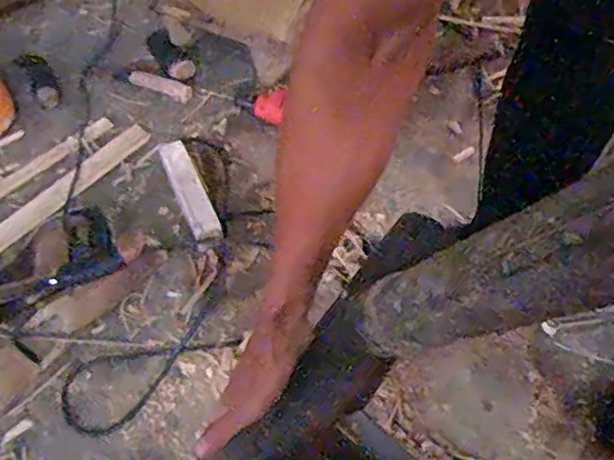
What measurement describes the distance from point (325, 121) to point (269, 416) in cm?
48.3

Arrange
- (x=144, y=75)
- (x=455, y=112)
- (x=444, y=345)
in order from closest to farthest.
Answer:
(x=444, y=345)
(x=455, y=112)
(x=144, y=75)

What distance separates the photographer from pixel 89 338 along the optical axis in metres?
0.798

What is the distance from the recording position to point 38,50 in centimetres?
109.6

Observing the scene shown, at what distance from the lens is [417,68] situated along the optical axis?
980mm

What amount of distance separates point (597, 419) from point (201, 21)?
2.866 ft

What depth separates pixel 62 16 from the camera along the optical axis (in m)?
1.178

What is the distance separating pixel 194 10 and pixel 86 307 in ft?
1.839

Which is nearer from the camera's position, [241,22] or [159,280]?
[159,280]

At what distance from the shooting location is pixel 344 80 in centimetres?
99.3

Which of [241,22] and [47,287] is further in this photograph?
[241,22]

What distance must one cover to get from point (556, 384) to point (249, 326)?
0.402 metres

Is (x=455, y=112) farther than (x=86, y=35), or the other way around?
(x=86, y=35)

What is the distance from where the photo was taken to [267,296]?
0.832 meters

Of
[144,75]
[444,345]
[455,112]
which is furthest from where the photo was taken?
[144,75]

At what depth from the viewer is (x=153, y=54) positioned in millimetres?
1100

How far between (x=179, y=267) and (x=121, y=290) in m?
0.087

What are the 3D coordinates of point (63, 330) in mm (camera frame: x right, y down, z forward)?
(-331, 137, 797)

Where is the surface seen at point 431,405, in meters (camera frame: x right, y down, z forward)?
(0.156, 0.220, 0.743)

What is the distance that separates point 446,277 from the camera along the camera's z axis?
0.826m

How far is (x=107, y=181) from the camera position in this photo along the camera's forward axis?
3.146 ft

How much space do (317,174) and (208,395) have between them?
382 mm

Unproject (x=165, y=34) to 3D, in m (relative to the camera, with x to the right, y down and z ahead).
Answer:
(-0.267, -0.369, 1.110)
